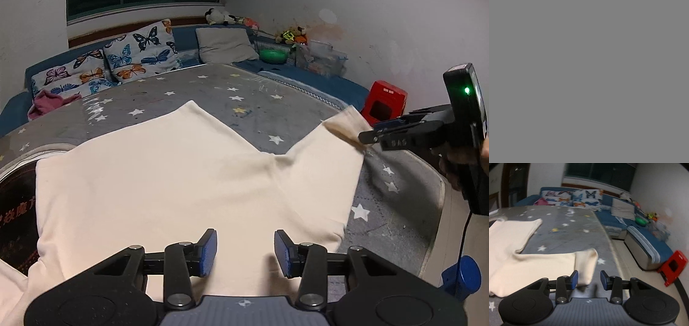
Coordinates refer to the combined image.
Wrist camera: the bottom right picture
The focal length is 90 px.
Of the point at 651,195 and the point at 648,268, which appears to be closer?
the point at 648,268

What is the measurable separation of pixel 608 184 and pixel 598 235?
107.85 inches

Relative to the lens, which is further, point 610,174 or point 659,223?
point 610,174

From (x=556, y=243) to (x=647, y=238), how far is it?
1.459 m

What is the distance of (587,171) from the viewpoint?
1.932 meters

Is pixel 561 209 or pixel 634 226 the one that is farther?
pixel 634 226

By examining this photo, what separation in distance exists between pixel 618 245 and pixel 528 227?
1.513m

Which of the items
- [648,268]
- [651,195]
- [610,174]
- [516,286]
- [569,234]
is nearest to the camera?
[516,286]

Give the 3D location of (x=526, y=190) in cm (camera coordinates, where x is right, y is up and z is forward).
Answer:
(-141.2, 131.8, 140.4)

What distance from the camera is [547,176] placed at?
1.352m

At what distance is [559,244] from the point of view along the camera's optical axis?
25.9 centimetres

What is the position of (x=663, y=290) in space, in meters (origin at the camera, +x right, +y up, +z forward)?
(1.117, -0.613, 0.964)

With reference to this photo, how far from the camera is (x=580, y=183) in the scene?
1.937 metres

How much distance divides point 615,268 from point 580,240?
14.0cm

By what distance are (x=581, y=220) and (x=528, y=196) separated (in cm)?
202.9

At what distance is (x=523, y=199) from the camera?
3.482ft

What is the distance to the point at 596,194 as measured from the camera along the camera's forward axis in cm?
164.0

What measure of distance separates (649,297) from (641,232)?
1.567m

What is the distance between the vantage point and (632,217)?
1.837 m

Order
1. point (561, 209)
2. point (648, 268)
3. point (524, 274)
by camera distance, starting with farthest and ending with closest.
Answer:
point (648, 268) → point (561, 209) → point (524, 274)

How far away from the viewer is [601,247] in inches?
11.49

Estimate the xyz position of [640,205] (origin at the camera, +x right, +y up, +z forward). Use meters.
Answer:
(1.404, 1.191, 2.061)

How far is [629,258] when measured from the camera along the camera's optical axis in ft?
4.496
